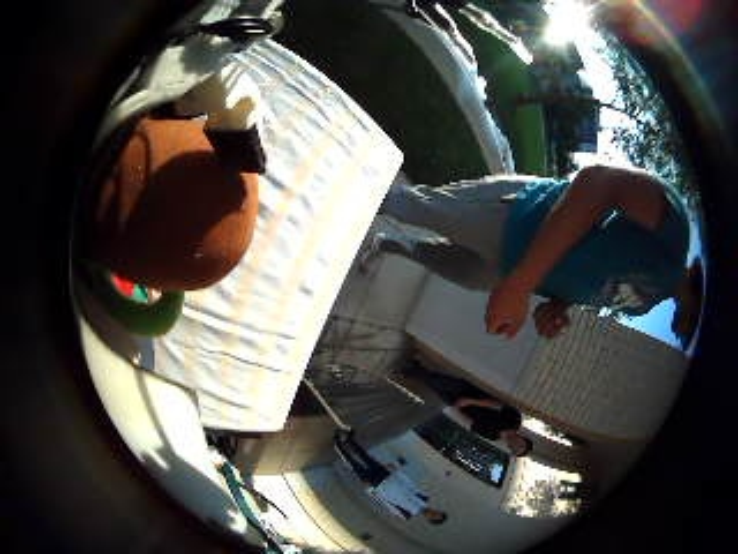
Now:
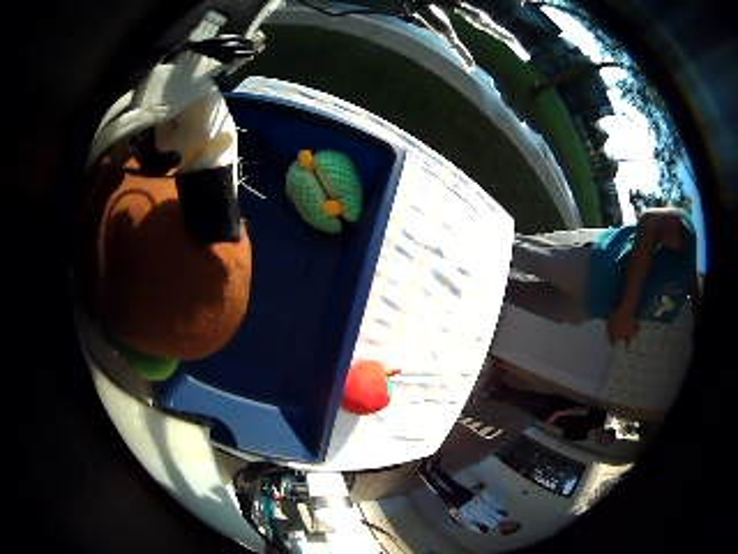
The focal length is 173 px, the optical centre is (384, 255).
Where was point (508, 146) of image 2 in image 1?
[466, 132]
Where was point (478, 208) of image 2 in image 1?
[330, 112]
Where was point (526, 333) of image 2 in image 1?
[439, 314]
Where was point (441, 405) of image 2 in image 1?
[254, 369]
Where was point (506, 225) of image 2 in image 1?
[383, 150]
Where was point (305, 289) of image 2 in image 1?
out of view
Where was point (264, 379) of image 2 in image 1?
out of view
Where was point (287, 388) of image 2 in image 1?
out of view
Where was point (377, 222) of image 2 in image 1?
out of view
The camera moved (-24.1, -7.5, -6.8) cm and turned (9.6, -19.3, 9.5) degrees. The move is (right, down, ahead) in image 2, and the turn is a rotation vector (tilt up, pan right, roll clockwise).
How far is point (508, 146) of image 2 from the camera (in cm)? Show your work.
Same point in image 1: (466, 132)
Lens distortion: too large to triangulate
Depth: about 170.8 cm
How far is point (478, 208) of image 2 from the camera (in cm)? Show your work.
Same point in image 1: (330, 112)
Lens distortion: too large to triangulate
Depth: about 34.4 cm
